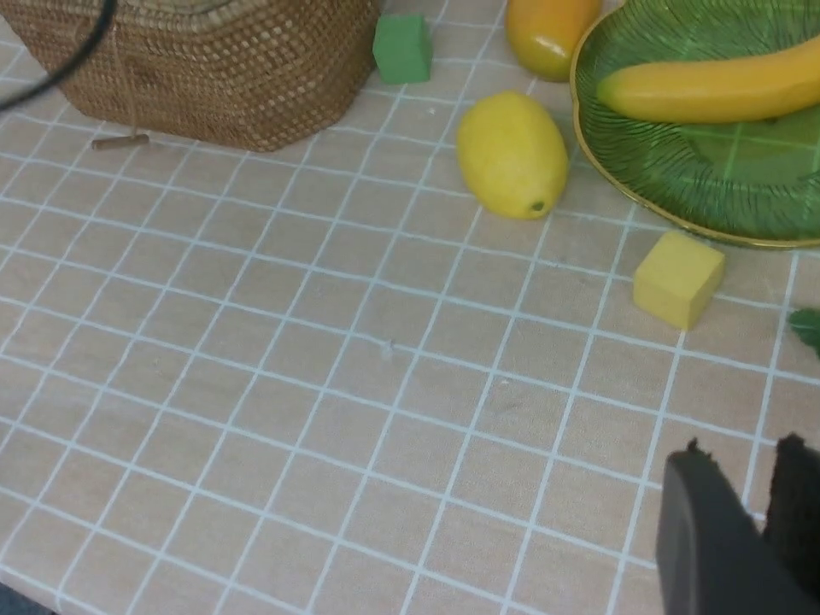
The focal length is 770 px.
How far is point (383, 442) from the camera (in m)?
0.442
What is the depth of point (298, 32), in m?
0.500
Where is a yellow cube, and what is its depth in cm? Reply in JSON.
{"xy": [678, 274], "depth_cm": 41.8}
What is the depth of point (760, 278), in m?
0.445
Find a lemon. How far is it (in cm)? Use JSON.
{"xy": [511, 148], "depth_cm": 46.1}
